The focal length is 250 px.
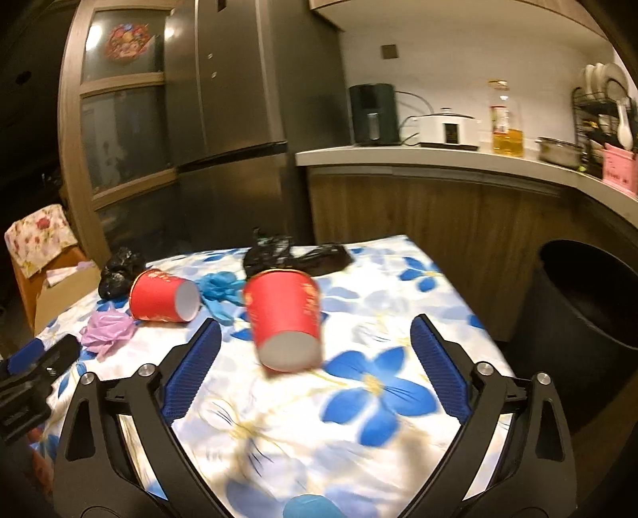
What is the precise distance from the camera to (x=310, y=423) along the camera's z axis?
0.487 ft

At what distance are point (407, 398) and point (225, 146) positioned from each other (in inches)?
37.84

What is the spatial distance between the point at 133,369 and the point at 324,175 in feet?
2.651

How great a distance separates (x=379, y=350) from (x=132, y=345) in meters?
0.289

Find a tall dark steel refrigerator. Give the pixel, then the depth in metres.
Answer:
(235, 91), 0.701 metres

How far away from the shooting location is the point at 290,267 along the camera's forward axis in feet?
0.957

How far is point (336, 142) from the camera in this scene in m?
1.095

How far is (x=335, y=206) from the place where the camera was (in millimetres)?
882

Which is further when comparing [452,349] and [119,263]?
[119,263]

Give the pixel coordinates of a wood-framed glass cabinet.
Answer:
[119, 108]

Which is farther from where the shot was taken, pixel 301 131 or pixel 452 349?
pixel 301 131

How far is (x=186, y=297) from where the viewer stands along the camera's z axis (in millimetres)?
261

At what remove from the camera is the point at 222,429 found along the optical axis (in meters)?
0.144

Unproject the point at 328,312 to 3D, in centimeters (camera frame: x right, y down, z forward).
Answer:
(1.5, 6.7, 26.9)

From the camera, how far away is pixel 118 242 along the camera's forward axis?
927mm

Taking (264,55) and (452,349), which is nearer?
(452,349)

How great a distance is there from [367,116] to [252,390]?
1.054 m

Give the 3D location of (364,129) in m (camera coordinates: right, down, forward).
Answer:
(0.212, -0.541, 0.944)

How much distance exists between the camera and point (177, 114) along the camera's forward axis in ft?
2.969

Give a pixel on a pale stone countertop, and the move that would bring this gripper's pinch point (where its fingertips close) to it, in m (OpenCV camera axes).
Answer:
(438,156), offset (0.360, -0.322, 0.479)
